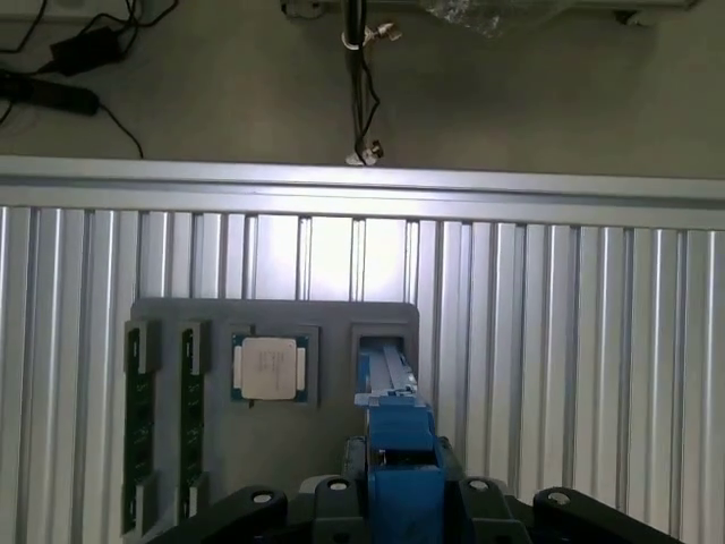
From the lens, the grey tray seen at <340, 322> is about 31.8cm away.
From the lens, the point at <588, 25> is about 119.0cm away.
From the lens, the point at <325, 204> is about 32.6cm away.
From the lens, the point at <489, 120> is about 116.9cm away.
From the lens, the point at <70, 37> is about 115.0cm away.
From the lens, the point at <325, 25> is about 117.2cm away.
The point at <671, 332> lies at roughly 32.6cm from the camera.
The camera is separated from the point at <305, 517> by 9.2cm.
